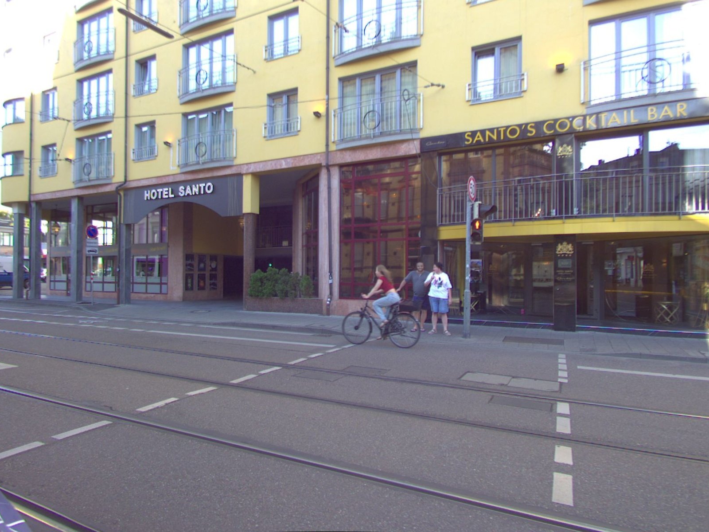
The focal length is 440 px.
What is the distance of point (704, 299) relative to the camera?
1332cm

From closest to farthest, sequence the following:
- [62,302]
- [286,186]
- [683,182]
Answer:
[683,182], [286,186], [62,302]

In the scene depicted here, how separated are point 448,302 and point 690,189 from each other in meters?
6.15

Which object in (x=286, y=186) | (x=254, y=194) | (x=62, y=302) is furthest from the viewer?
(x=62, y=302)

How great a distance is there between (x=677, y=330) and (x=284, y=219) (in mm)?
21903

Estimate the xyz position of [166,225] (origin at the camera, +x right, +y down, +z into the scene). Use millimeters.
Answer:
(-9506, -1975, 21846)

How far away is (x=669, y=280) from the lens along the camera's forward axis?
16.6 meters

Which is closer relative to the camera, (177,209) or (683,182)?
(683,182)

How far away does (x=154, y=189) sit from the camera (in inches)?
706

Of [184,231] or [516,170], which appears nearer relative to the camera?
[516,170]

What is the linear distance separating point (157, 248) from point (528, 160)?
17576 millimetres

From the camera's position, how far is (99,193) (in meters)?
19.5

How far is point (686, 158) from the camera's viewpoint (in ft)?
35.7

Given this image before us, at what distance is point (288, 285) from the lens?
15363 mm

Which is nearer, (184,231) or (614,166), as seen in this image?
(614,166)

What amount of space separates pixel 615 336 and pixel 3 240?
206ft

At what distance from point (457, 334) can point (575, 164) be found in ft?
16.9

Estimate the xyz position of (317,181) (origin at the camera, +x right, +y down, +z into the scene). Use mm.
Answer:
(-1333, -2928, 15773)

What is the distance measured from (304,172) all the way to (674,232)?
1123 cm

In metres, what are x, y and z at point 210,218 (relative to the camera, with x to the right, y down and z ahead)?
(-7.62, -2.45, 22.91)

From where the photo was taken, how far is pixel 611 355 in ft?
29.3

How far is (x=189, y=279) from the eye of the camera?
70.6 feet

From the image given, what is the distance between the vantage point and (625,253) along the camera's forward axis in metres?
22.1
